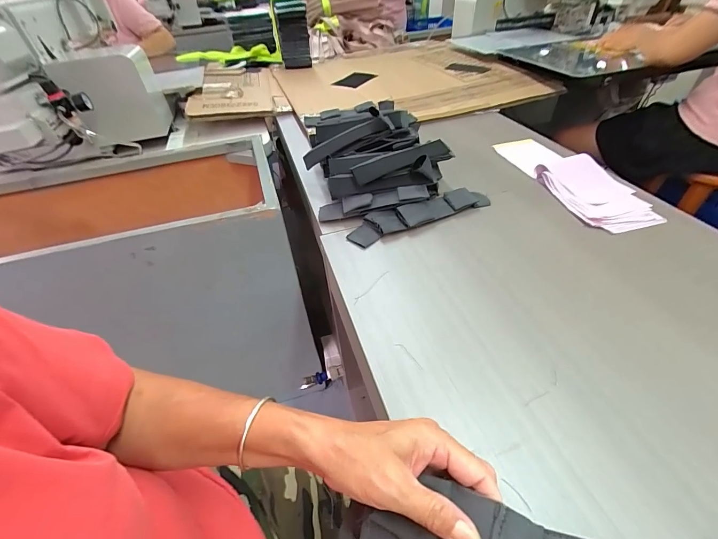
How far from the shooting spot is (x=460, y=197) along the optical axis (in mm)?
610

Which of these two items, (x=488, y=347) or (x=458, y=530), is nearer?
(x=458, y=530)

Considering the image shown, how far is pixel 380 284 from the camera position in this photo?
491 millimetres

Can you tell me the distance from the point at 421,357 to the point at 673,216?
50.1 cm

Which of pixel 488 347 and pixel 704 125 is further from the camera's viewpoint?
pixel 704 125

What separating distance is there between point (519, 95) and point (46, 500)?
1209mm

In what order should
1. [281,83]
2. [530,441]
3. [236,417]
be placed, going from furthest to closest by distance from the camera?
[281,83]
[530,441]
[236,417]

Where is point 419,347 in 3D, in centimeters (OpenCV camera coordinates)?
(7.4, 9.6, 40.8)

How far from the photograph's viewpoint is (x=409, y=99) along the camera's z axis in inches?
40.35

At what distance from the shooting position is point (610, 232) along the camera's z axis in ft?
1.759

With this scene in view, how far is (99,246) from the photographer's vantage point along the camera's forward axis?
0.627 meters

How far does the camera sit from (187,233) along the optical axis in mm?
663

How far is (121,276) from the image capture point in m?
0.667

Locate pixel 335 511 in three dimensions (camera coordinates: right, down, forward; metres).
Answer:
(-0.026, 0.269, 0.372)

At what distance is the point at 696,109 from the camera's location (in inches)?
35.58

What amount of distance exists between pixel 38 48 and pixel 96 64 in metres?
0.125

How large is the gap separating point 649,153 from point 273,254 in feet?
3.761

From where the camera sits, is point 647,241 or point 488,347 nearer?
point 488,347

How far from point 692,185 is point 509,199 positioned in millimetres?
755

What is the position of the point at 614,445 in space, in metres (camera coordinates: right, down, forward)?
(0.245, 0.168, 0.320)

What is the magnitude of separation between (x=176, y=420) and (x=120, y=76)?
103.4 centimetres

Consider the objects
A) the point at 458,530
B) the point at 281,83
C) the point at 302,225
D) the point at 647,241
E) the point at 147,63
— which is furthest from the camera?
the point at 302,225

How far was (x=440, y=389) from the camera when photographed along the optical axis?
36.9cm
